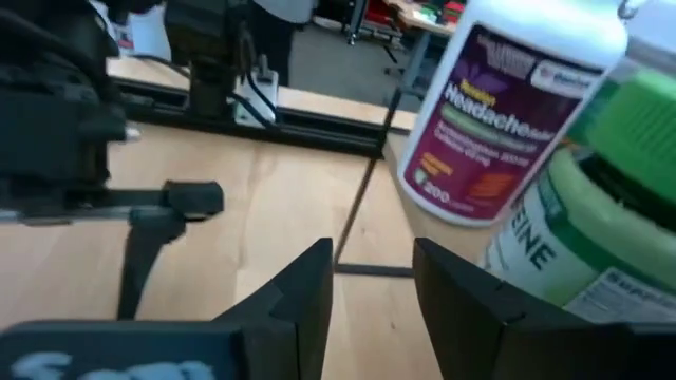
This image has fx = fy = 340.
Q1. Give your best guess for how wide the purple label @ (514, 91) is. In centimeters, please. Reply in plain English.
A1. The width across the purple label @ (514, 91) works out to 5.1 cm.

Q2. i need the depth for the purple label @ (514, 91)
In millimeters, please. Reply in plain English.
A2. The z-distance from the camera to the purple label @ (514, 91) is 132 mm.

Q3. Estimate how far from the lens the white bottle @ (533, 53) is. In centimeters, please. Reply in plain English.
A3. In this image, the depth of the white bottle @ (533, 53) is roughly 12.3 cm.

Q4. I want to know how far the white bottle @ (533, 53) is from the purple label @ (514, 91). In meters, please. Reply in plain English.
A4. The direct distance between the white bottle @ (533, 53) and the purple label @ (514, 91) works out to 0.015 m.

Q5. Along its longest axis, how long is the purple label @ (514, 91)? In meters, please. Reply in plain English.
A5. The span of the purple label @ (514, 91) along its longest direction is 0.078 m.

